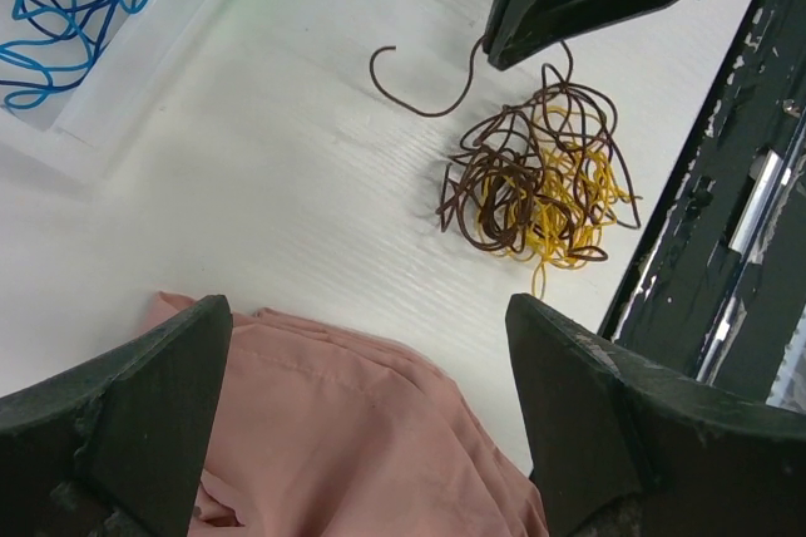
side-to-side offset of the pink cloth seen at (352, 452) from fingertips
Answer in cm.
Answer: left 0.9 centimetres
what depth is the pink cloth seen at (352, 452) at
Answer in cm.
Answer: 27.1 centimetres
